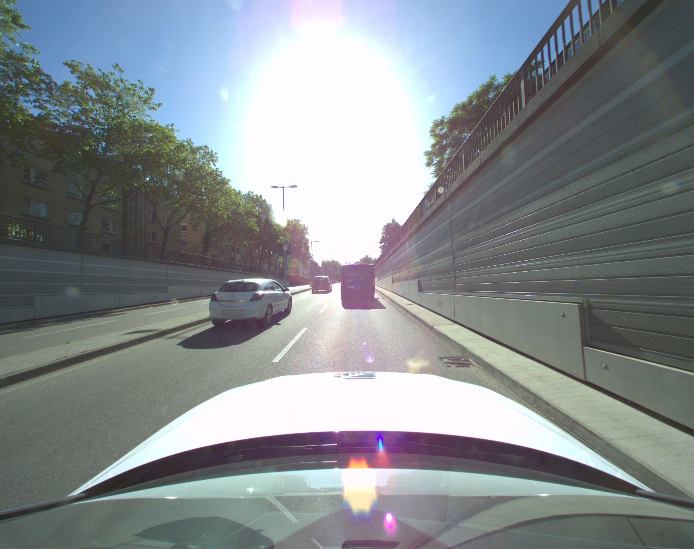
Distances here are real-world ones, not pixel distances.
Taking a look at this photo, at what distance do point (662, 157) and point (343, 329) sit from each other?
20.8 ft

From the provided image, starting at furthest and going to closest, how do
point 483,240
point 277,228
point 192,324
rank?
point 277,228, point 192,324, point 483,240

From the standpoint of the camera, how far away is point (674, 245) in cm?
221

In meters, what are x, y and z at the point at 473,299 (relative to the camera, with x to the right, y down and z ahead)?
(2.77, 0.60, 5.90)

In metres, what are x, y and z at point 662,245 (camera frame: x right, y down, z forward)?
(2.74, -0.24, 2.29)

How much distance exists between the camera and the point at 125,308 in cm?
1573

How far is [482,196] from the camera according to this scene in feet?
17.9

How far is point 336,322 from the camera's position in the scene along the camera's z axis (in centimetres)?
846

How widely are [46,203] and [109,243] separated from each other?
6605 mm

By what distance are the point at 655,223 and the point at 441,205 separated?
18.3ft

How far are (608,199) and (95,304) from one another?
66.1ft

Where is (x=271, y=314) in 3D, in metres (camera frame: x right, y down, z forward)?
(-2.54, 1.29, 8.23)

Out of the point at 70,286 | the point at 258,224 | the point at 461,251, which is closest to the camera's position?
the point at 461,251

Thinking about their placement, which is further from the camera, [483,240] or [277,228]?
[277,228]

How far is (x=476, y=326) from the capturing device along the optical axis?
583 centimetres

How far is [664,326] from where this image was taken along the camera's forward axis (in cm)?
229

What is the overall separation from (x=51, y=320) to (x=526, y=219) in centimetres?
1793

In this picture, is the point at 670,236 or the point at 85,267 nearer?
the point at 670,236

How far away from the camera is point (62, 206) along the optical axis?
25.0m

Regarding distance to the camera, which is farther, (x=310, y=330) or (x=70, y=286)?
(x=70, y=286)

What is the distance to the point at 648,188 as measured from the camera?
2373 millimetres

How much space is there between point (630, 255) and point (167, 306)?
21.7 m

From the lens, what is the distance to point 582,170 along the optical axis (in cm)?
305
